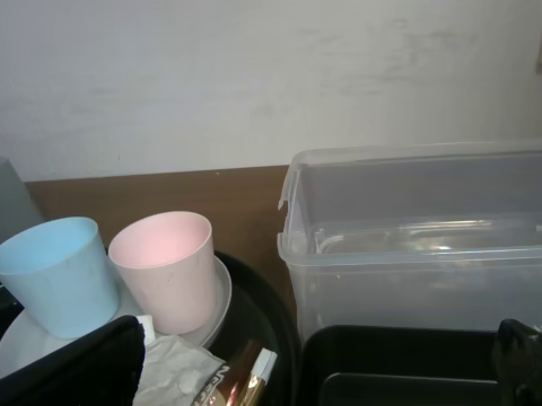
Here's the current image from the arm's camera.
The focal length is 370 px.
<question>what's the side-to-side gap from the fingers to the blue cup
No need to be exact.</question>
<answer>7 inches left</answer>
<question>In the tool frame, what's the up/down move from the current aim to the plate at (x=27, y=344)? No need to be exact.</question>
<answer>6 inches down</answer>
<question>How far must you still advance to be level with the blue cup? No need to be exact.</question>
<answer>~6 inches</answer>
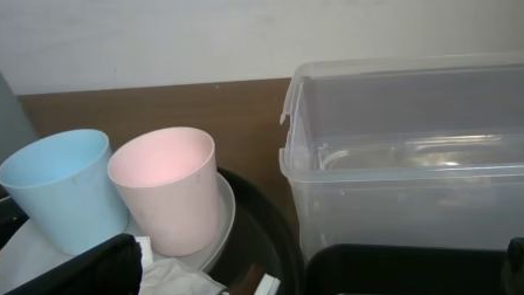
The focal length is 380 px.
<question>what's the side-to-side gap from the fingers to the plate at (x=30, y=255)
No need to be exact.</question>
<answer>9 inches left</answer>
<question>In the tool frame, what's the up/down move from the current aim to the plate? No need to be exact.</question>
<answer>6 inches down</answer>
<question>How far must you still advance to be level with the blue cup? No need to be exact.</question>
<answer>~6 inches</answer>
